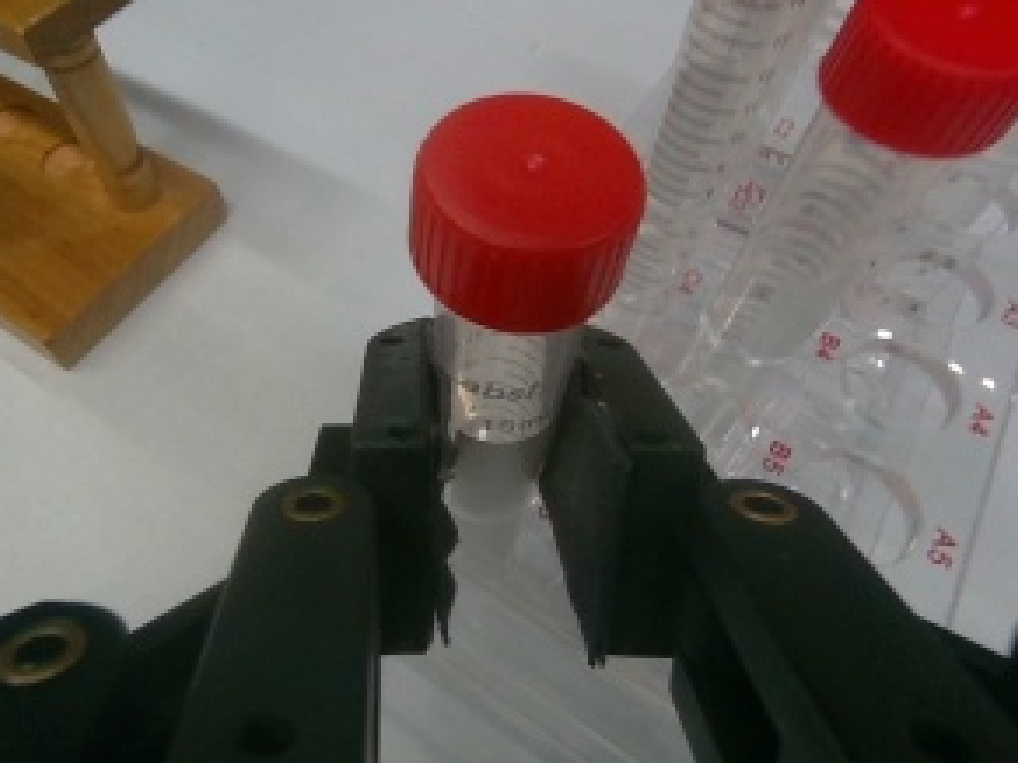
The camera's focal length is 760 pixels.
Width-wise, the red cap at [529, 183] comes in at 1.6 cm.
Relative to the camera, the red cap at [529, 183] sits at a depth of 5.4 cm.
